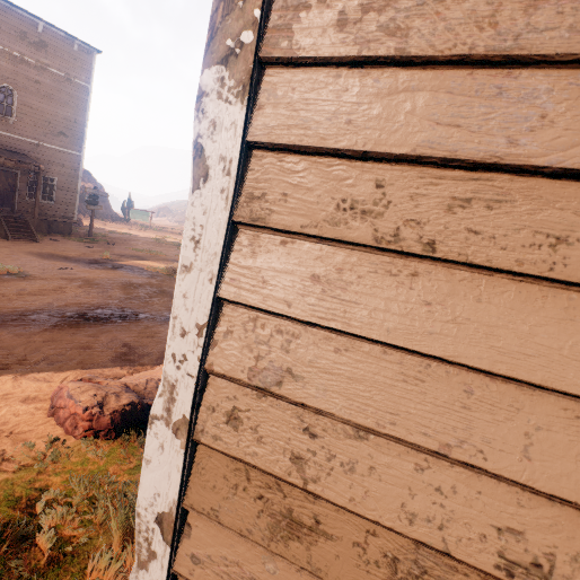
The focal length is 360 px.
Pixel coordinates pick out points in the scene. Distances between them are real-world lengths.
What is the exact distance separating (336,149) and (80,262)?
16.2 m

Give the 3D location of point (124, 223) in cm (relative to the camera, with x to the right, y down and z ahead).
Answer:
(-2005, -814, 4396)

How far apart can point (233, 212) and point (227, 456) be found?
691 millimetres

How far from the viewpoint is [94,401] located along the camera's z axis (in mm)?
4302

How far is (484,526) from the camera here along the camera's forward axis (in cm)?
80

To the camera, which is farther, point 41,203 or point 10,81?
point 41,203

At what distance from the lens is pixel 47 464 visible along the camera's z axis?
3731mm

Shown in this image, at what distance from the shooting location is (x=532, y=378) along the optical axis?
733 mm

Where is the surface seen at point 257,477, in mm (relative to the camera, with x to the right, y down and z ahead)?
(-87, 514, 1028)

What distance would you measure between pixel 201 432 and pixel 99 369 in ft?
18.8

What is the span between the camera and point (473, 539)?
0.81 m

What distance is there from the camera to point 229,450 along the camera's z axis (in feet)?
3.40

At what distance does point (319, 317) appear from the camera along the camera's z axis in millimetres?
903

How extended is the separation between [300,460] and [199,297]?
51 cm

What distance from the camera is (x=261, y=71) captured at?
932 millimetres

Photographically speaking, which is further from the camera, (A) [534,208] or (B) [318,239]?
(B) [318,239]

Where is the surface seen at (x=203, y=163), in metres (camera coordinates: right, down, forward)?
(-0.24, -0.35, 0.98)

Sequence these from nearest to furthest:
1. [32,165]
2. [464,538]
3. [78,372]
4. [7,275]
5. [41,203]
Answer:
1. [464,538]
2. [78,372]
3. [7,275]
4. [32,165]
5. [41,203]

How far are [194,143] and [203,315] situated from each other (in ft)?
1.56

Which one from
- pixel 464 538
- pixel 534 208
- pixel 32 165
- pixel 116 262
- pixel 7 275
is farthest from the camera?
pixel 32 165

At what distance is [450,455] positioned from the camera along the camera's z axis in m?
0.81

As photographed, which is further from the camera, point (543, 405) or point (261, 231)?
point (261, 231)

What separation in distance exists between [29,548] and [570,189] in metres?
4.01
